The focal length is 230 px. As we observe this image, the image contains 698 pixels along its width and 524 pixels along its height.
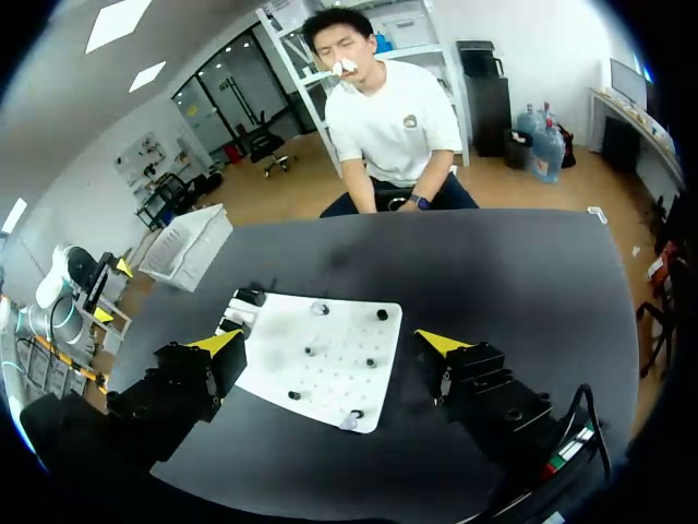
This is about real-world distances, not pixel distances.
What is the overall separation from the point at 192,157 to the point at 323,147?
2944 mm

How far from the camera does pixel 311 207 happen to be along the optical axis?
6.571ft

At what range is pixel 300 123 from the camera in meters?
3.532

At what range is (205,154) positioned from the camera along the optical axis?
4.096 metres

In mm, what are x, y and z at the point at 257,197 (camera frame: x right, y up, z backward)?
(-947, 696, -2623)

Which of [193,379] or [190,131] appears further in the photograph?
[190,131]

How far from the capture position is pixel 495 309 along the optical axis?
221mm

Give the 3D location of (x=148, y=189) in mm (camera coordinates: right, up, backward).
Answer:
(-3147, 1097, -2812)

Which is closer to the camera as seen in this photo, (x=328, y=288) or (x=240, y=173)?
(x=328, y=288)

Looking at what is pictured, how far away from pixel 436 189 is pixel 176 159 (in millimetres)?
4675

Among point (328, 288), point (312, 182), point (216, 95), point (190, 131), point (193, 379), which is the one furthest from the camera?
point (190, 131)

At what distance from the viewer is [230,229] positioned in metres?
0.586

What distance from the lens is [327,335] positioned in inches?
11.06

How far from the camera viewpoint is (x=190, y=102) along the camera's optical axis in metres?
3.200

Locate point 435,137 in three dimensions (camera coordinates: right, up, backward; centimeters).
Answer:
(33.4, 39.6, -65.4)

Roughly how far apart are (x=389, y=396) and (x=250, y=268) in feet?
1.166

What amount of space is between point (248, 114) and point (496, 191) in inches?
161.72

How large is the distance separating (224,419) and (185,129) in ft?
17.269

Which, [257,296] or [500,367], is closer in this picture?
[500,367]

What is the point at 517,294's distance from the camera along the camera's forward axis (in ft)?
0.716

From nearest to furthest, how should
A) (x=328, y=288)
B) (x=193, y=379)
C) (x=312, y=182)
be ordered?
(x=193, y=379) → (x=328, y=288) → (x=312, y=182)

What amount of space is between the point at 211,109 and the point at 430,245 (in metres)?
4.923

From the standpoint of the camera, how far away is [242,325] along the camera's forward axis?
0.311 meters
